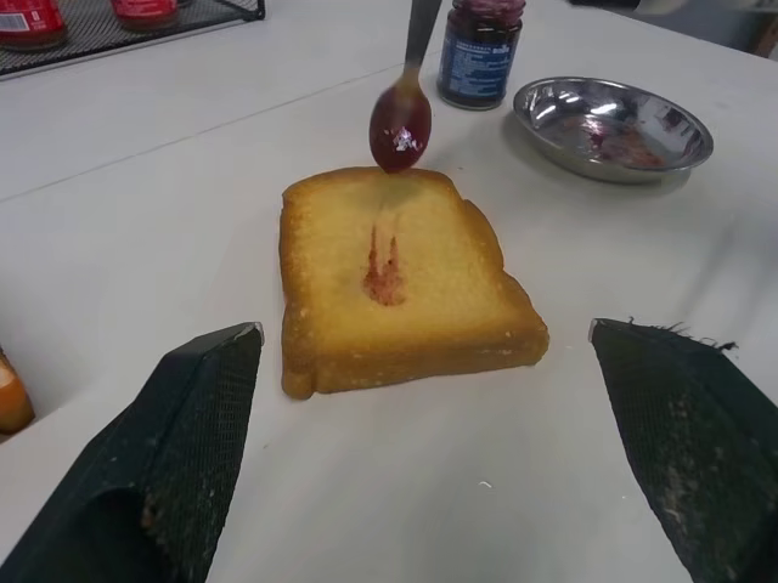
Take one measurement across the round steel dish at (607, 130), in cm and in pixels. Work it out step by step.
True size ≈ 13.6 cm
Endpoints: (513, 107), (709, 156)
Size in pixels = √((709 − 513)² + (156 − 107)²) = 202 px
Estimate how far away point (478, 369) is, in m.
0.212
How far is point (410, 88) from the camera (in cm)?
24.2
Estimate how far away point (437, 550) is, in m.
0.160
